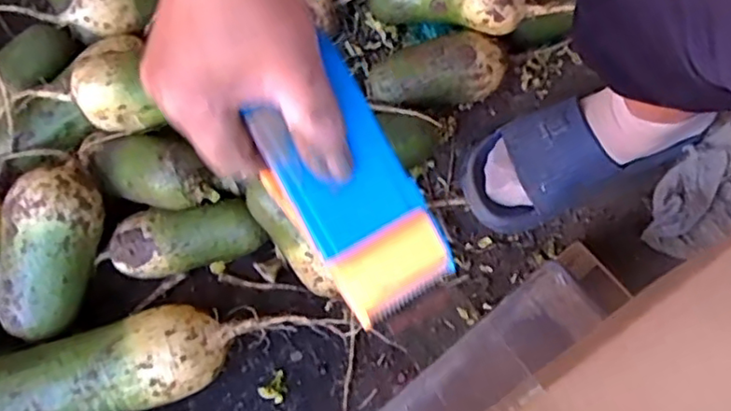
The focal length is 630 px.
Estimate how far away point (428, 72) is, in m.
0.625
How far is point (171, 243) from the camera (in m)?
0.560
